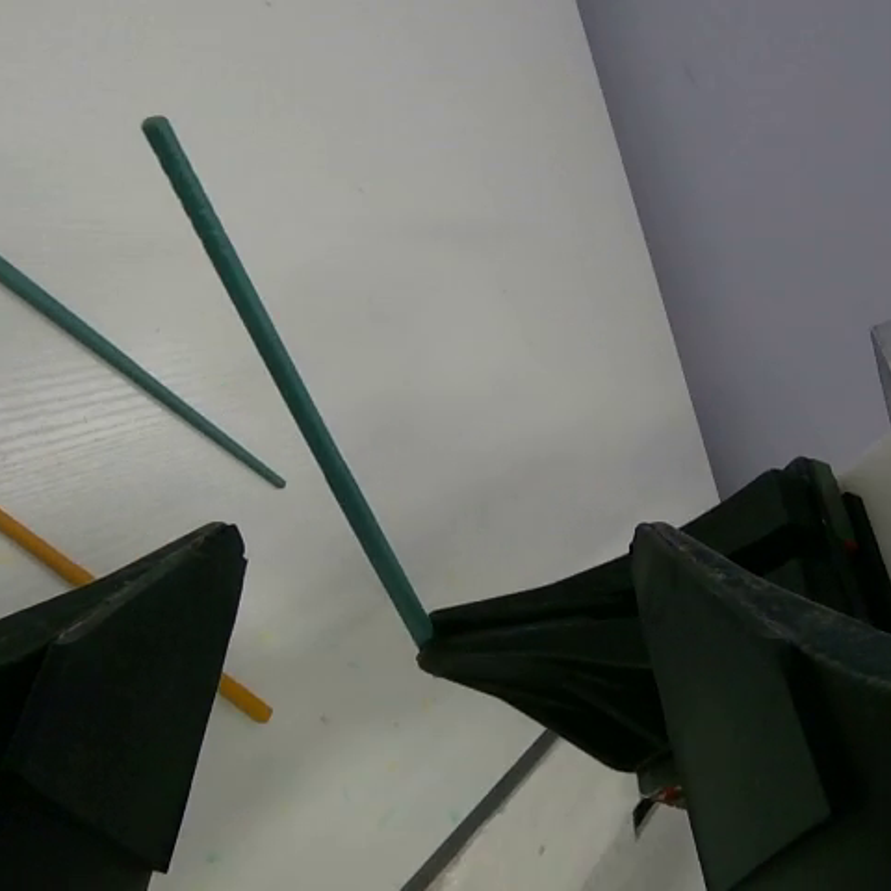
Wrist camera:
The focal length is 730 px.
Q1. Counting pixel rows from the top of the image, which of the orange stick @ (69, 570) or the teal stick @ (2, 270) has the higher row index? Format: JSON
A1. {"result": "the orange stick"}

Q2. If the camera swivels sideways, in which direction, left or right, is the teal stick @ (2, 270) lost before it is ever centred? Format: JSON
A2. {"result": "right"}

